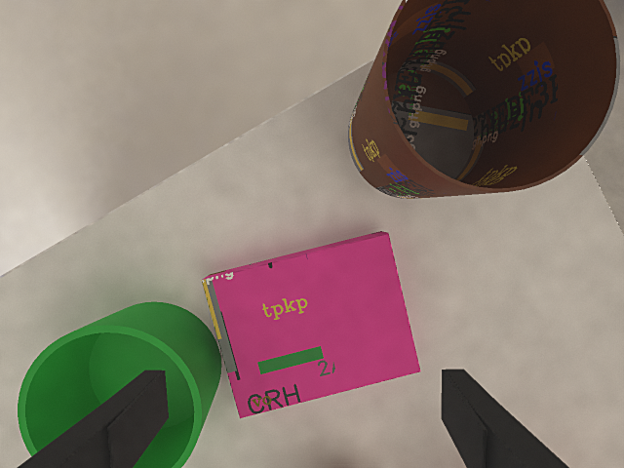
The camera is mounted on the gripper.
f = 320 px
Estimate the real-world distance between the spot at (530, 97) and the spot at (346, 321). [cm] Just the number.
17.0

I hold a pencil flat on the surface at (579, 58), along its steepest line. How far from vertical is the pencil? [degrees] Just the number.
1

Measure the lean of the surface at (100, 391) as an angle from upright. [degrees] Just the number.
89

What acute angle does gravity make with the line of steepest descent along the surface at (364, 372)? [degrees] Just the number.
90

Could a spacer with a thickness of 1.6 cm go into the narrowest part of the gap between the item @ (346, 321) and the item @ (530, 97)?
yes

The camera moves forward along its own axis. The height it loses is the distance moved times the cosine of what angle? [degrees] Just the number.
4

